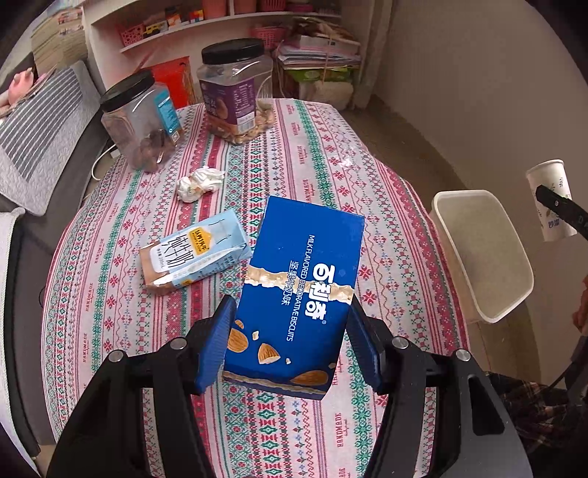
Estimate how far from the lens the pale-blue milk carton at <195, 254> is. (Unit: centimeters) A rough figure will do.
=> 22
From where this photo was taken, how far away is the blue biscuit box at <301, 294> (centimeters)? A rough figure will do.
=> 10
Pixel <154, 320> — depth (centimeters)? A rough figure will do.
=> 21
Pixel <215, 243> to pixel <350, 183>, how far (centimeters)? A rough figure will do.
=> 20
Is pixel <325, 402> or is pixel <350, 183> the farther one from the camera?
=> pixel <350, 183>
